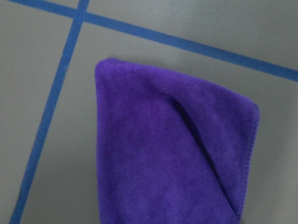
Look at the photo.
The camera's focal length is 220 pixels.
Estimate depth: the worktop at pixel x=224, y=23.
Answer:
20.6 centimetres
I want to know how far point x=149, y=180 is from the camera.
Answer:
20.0 centimetres
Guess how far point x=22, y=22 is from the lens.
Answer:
21.3 centimetres
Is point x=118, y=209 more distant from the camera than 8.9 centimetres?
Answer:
yes
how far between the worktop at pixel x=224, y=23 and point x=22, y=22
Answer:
19.8 centimetres
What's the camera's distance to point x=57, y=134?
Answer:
20.8 centimetres
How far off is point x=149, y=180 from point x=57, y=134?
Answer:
9.8 centimetres
